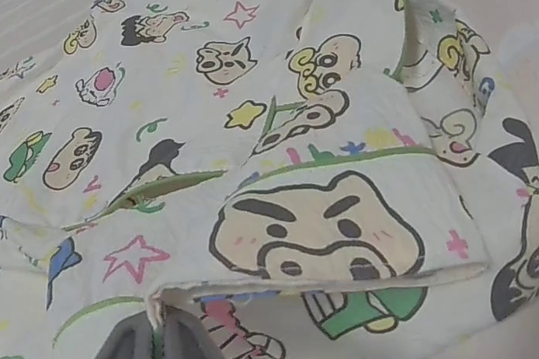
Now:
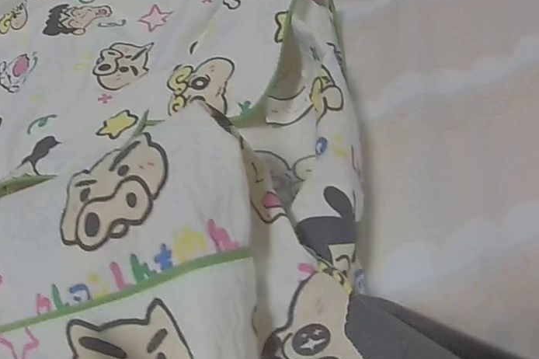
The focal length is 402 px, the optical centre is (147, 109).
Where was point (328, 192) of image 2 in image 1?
[506, 123]
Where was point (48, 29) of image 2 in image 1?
[126, 40]
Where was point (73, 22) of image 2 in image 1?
[151, 30]
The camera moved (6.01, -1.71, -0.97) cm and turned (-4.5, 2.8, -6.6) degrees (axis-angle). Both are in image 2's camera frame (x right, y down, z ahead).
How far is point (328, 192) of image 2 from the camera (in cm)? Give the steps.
In image 1: (506, 123)
Lens distortion: too large to triangulate
Estimated depth ~ 12.8 cm
